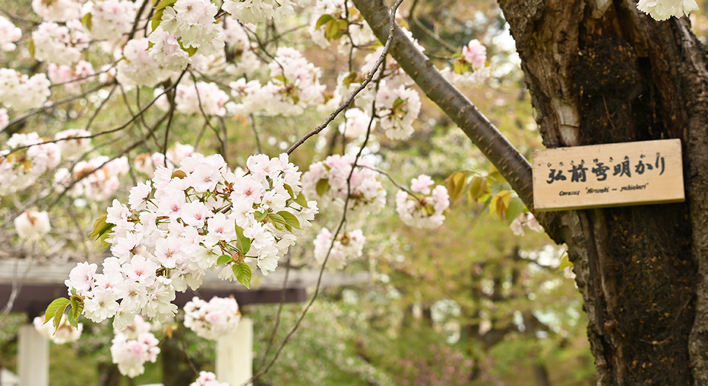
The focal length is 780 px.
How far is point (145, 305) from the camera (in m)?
0.92
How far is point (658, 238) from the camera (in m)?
1.16
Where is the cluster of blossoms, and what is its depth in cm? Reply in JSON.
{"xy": [191, 233], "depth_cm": 90.0}
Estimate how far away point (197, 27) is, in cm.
109.1
